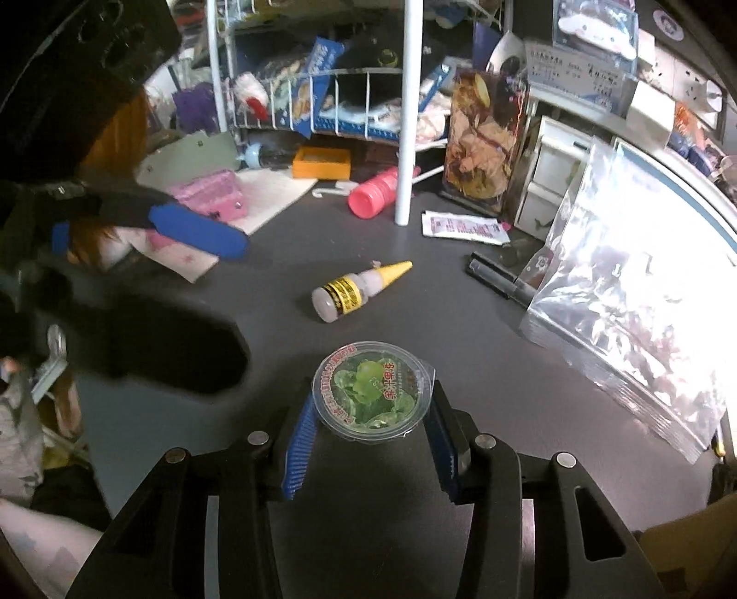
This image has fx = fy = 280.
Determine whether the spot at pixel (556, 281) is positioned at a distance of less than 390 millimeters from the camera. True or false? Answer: True
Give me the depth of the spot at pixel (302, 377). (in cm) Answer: It's about 15.4 centimeters away.
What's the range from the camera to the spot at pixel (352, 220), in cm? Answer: The camera is 26.1 centimeters from the spot at pixel (352, 220).
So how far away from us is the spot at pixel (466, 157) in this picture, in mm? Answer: Maybe 255 millimeters.
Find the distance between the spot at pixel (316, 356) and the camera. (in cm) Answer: About 16.3 centimeters.
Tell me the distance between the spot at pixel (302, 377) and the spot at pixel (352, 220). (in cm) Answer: roughly 16.6 centimeters
